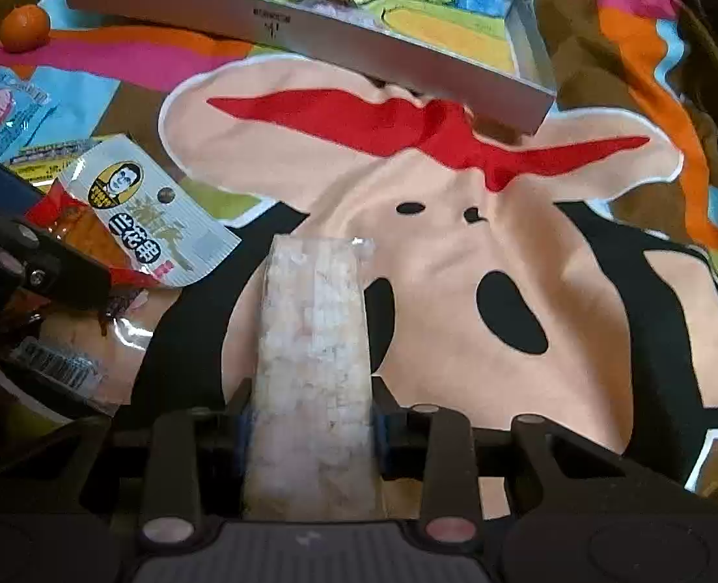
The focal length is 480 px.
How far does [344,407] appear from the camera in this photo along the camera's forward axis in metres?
0.12

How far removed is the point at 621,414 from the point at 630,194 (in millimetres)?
127

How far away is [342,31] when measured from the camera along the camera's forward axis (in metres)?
0.26

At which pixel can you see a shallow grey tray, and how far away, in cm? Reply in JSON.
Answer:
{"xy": [281, 17], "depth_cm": 25.4}

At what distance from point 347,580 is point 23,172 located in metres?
0.22

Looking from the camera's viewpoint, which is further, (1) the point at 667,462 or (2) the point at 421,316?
(2) the point at 421,316

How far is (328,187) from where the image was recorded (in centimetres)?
25.1

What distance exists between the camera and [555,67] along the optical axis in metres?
0.31

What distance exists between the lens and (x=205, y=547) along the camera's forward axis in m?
0.05

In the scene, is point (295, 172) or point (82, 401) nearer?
point (82, 401)

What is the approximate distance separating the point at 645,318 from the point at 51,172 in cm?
25.9

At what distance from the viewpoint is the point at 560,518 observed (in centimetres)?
5.8

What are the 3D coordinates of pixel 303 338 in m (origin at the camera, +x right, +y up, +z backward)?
(-0.016, -0.014, -0.137)

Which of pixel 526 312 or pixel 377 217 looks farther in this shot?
pixel 377 217

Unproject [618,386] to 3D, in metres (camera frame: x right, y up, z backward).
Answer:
(0.093, -0.034, -0.153)

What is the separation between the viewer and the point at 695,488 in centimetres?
11.2

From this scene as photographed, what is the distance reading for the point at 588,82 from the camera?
1.002ft

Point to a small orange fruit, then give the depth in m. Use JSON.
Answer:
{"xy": [25, 27], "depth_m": 0.219}

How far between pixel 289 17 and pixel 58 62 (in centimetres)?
14.9
